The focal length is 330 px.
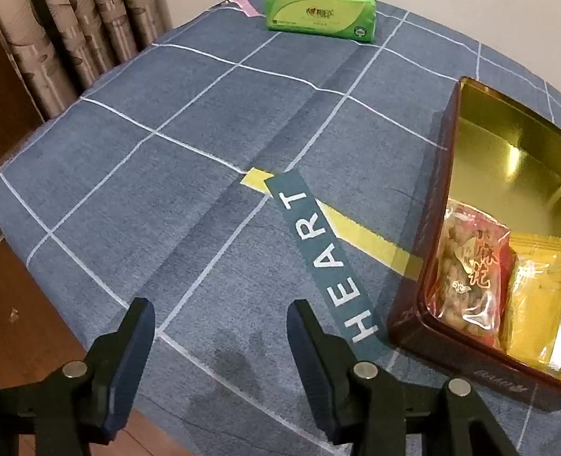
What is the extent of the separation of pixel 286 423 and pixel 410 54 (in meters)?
0.399

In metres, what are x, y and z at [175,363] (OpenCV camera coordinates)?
(-0.056, 0.077, 0.170)

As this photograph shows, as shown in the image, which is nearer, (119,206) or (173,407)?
(173,407)

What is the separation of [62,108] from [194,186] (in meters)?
0.631

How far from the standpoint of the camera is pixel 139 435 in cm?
57.5

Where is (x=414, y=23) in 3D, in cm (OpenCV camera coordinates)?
(21.5, -29.5, 39.8)

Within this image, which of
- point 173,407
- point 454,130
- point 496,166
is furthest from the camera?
point 496,166

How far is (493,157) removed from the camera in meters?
0.263

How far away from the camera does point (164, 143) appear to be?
0.846ft

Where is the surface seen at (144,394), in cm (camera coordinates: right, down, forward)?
(-7.3, 9.7, 16.0)

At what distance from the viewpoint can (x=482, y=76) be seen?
339mm

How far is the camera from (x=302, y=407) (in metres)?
0.163

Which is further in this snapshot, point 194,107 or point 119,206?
point 194,107

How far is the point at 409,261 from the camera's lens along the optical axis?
206 mm

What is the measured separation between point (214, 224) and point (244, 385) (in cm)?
10.6

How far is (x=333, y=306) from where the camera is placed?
0.194 meters

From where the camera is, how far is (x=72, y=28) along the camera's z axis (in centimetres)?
52.1

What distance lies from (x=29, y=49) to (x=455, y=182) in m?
0.761

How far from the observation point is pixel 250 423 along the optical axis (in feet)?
0.513

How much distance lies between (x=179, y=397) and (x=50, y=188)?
204 mm

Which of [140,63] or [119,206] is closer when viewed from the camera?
[119,206]

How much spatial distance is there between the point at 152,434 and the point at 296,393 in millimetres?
613

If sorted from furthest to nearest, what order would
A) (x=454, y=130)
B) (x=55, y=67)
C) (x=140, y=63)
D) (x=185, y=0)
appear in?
(x=185, y=0), (x=55, y=67), (x=140, y=63), (x=454, y=130)
